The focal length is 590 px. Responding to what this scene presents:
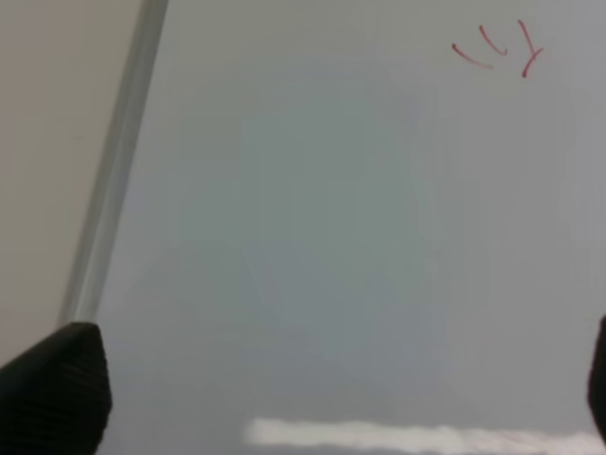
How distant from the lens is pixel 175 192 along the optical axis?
42.3 centimetres

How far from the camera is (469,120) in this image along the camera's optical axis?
45.6 cm

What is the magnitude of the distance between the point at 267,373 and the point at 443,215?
166 mm

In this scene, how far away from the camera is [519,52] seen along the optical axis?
0.492m

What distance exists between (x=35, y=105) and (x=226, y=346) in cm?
26.5

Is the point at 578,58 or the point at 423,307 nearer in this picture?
the point at 423,307

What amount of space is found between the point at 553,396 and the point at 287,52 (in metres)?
0.325

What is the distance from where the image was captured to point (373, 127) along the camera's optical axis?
17.85 inches

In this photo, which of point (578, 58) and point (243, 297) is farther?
point (578, 58)

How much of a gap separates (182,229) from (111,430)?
0.451ft

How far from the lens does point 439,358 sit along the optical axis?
361 millimetres

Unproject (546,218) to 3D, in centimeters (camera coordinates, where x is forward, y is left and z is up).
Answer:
(41.4, -17.1, 0.6)

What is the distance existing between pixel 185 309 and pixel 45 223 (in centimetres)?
12.2

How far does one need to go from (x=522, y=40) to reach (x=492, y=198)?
164 mm

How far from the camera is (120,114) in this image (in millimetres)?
476

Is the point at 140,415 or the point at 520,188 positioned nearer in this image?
the point at 140,415

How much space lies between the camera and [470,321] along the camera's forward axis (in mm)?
375

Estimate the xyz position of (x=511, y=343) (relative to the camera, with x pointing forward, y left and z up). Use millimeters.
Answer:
(368, -130, -72)

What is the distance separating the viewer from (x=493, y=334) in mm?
371

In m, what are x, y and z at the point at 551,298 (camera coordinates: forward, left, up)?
(0.385, -0.162, -0.047)

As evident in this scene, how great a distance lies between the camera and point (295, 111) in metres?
0.462
